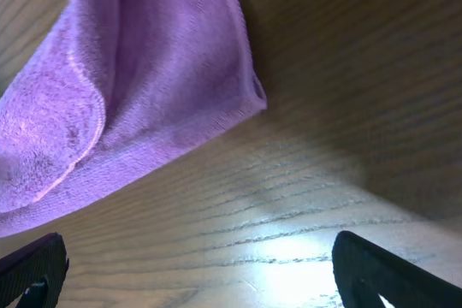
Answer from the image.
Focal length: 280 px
Is the violet-purple microfibre cloth at (x=135, y=85) at a distance of less than 0.069m from the tips of the gripper fingers? Return a boolean.
False
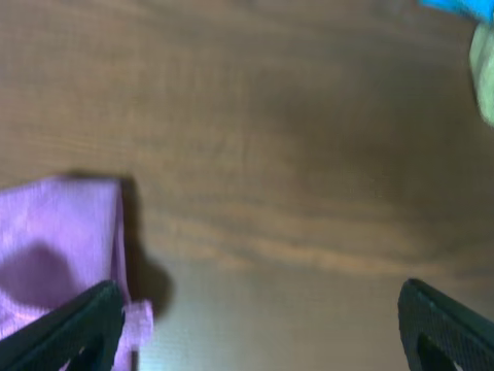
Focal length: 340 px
Is the cloth at (x=26, y=246) at a distance of less than 0.5m from the tips of the gripper fingers? Return a boolean.
True
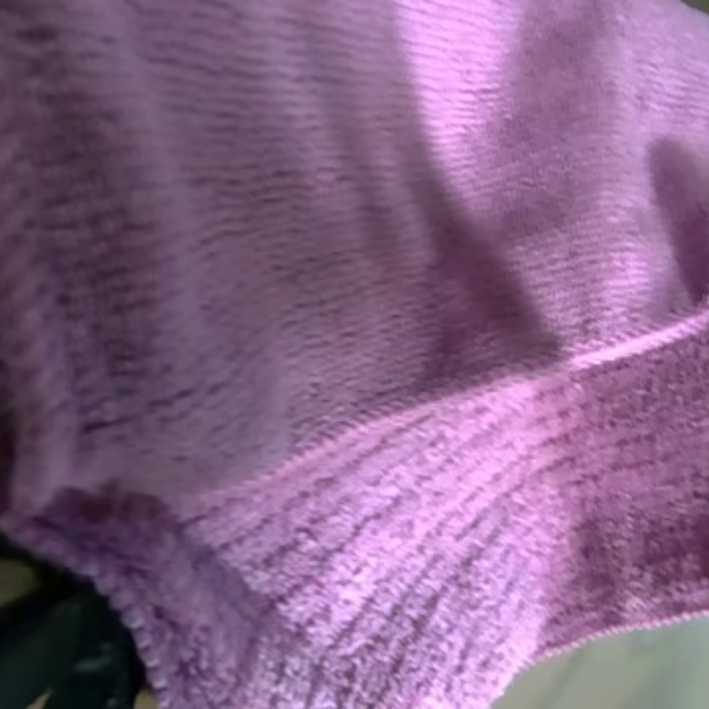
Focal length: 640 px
Is the cloth at (x=300, y=367) at a distance of less than 0.02m from the tips of the gripper fingers? Return a boolean.
False
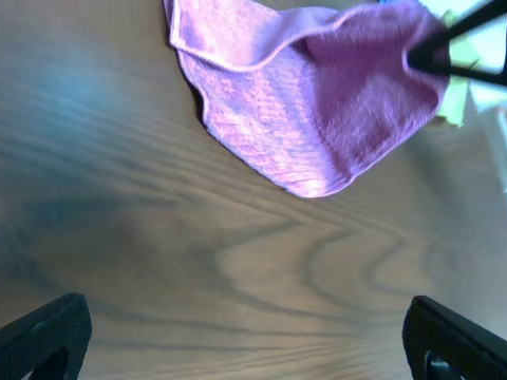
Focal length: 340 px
Is the violet-purple microfibre cloth at (x=315, y=94) at a distance of less than 0.1m from the tips of the gripper fingers? Return a boolean.
False
